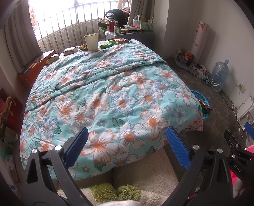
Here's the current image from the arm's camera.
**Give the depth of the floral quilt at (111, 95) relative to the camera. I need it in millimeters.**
257 mm

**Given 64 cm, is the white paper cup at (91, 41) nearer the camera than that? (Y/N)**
Y

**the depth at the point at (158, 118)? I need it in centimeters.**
21 cm

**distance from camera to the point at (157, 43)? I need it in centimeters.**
123 cm

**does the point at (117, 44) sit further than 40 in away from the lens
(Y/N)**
N

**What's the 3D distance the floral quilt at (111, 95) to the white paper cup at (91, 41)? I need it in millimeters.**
328 mm

